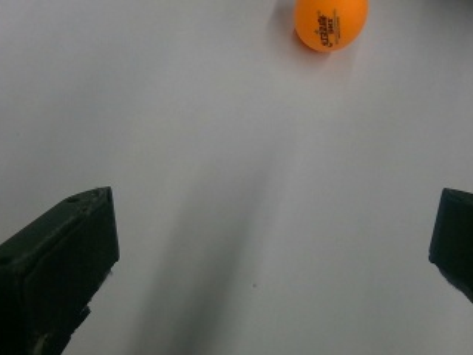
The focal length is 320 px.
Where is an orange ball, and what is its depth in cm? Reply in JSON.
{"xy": [328, 18], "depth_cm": 16.3}
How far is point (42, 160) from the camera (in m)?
0.147
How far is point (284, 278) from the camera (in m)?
0.161
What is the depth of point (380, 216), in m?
0.182
